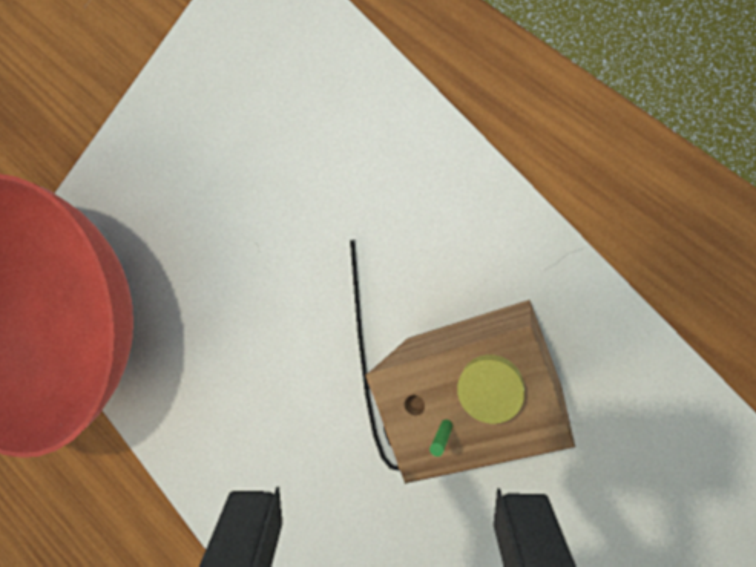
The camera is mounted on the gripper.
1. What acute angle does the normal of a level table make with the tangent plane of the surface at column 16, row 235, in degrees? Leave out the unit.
50
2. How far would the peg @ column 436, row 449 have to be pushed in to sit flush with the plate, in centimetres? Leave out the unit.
2
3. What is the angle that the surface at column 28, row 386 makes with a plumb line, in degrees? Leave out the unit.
48
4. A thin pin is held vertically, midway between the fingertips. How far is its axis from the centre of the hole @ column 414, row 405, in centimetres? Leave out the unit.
1
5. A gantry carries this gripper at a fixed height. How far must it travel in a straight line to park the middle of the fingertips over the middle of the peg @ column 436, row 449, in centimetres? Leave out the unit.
1
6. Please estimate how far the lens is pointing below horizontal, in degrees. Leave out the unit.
71
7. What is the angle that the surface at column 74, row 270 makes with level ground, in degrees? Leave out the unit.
0
